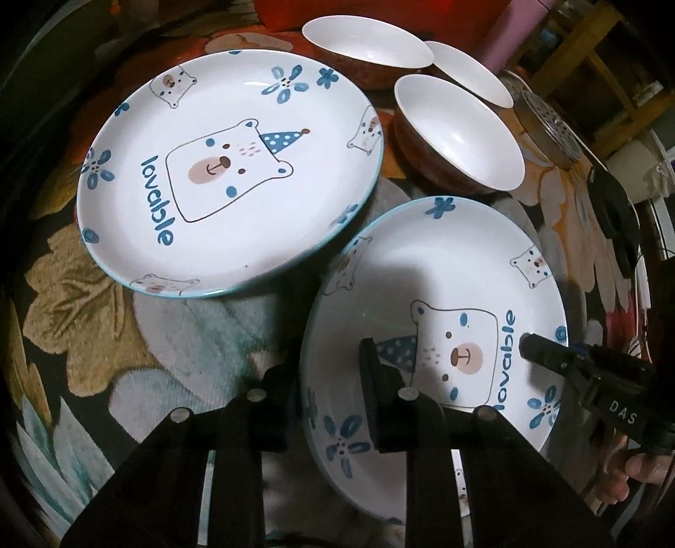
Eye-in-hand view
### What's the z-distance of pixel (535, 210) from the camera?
20.1 cm.

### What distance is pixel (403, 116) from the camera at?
12.2 cm.

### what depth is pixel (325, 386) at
10.8 cm.

